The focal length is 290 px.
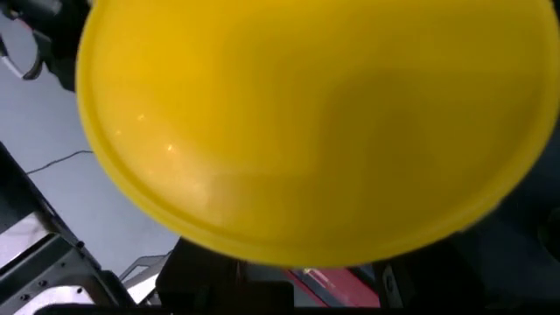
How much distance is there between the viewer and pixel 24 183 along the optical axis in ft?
1.582

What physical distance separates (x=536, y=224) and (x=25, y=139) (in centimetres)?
198.5

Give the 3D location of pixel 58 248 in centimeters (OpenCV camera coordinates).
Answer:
(-33.1, 13.6, 44.1)

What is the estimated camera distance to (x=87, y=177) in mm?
1394

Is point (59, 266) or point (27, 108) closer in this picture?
point (59, 266)

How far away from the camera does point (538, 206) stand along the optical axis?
0.937ft

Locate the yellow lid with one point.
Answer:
(316, 122)

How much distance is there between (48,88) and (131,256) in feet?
3.630

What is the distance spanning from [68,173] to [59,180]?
0.168 feet

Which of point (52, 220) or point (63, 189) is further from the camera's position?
point (63, 189)

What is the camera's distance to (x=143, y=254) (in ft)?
3.970

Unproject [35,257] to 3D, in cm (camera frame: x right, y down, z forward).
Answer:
(-35.5, 14.5, 43.0)

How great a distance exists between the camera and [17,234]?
1.416 ft

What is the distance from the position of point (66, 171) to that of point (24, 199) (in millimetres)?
1140

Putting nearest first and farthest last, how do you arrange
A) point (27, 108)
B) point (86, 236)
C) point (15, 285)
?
point (15, 285)
point (86, 236)
point (27, 108)

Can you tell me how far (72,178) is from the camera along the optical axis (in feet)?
4.585

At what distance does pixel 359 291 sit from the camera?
0.277m

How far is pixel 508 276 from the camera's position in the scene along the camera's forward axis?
26.3 centimetres
